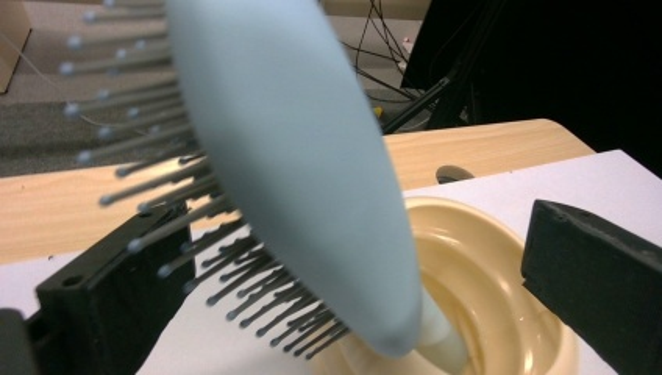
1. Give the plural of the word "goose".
Geese
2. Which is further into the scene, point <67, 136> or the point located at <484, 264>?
Point <67, 136>.
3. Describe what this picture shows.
A light blue hairbrush with grey bristles is in front of a shiny cream-coloured container on a white-covered wooden table, with black gripper jaws on either side.
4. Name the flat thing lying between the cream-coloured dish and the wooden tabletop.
A white sheet
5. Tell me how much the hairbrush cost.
Can't tell from the photo
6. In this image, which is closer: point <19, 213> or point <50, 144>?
Point <19, 213>.
